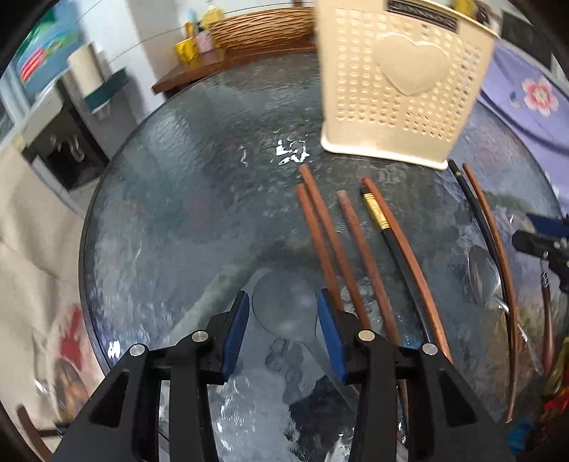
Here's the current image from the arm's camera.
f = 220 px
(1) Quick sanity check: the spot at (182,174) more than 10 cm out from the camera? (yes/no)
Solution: yes
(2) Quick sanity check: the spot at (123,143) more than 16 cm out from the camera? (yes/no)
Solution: yes
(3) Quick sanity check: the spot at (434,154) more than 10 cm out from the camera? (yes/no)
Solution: yes
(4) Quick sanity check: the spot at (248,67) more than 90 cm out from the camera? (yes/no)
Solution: no
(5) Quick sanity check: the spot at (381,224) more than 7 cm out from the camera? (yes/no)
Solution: yes
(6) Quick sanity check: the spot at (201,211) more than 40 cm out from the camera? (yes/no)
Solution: no
